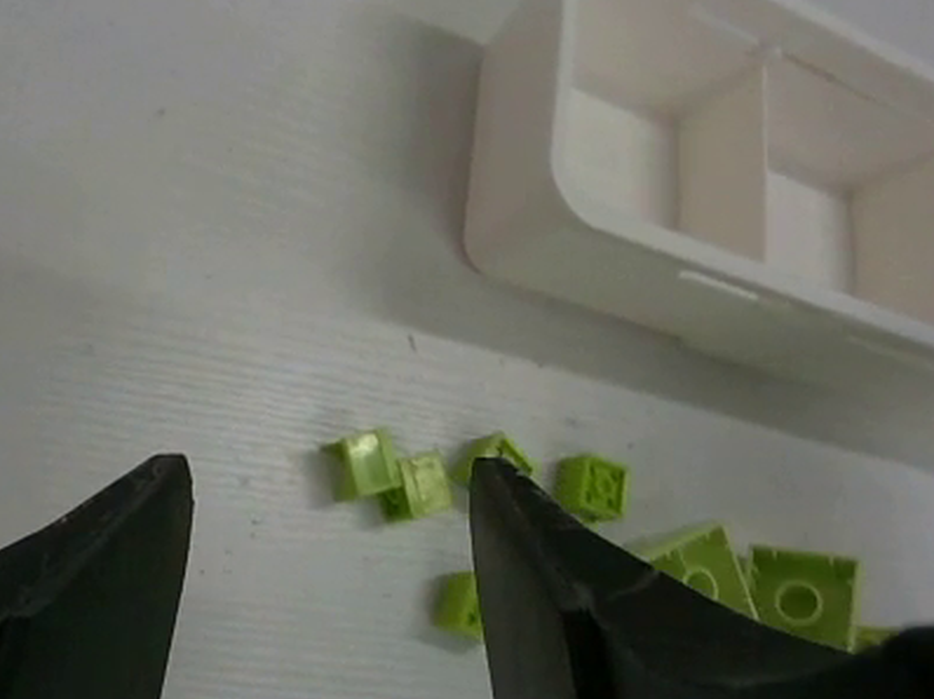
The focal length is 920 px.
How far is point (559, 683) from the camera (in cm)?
8.5
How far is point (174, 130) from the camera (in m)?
0.245
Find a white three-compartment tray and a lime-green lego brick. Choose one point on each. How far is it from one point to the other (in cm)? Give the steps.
White three-compartment tray: pixel (709, 165), depth: about 30.0 cm
Lime-green lego brick: pixel (590, 482), depth: about 26.5 cm
Offset across the image: about 11.1 cm
Depth offset = 30.0 - 26.5 = 3.5 cm
Straight-line distance = sqrt(offset across the image^2 + depth offset^2) = sqrt(11.1^2 + 3.5^2) = 11.6 cm
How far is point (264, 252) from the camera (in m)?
0.248
